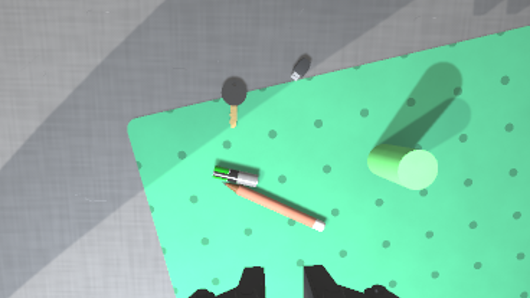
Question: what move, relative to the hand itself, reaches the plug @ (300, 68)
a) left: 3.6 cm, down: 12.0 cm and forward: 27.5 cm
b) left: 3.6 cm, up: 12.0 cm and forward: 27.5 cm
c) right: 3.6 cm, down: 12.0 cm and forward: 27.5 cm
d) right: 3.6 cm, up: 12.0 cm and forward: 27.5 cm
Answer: d) right: 3.6 cm, up: 12.0 cm and forward: 27.5 cm

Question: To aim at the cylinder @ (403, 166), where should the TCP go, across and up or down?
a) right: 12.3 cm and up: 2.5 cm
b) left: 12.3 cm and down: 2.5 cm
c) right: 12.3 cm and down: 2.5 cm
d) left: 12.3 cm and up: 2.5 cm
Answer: a) right: 12.3 cm and up: 2.5 cm

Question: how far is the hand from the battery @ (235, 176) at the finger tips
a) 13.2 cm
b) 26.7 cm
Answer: b) 26.7 cm

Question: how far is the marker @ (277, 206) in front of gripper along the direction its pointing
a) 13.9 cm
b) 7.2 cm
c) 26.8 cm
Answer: c) 26.8 cm

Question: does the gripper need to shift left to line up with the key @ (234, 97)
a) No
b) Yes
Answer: b) Yes

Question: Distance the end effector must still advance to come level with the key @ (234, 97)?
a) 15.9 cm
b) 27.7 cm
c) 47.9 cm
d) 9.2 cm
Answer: b) 27.7 cm

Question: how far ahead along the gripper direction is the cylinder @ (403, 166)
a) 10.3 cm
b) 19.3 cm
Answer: b) 19.3 cm

